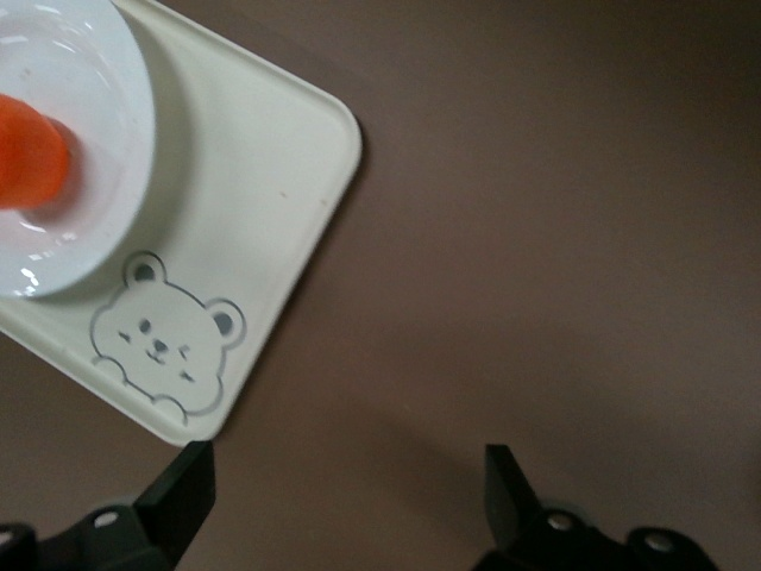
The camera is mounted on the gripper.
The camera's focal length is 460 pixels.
Is the tray @ (256,214) on the left or right of the gripper as seen in the photo? Return JSON.
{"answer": "left"}
Is the plate @ (106,131) on the left or right of the gripper as seen in the photo? Return JSON.
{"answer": "left"}
Should the arm shift up or down, in the image from its camera, to be aimed at the plate @ (106,131)? Return JSON.
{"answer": "up"}
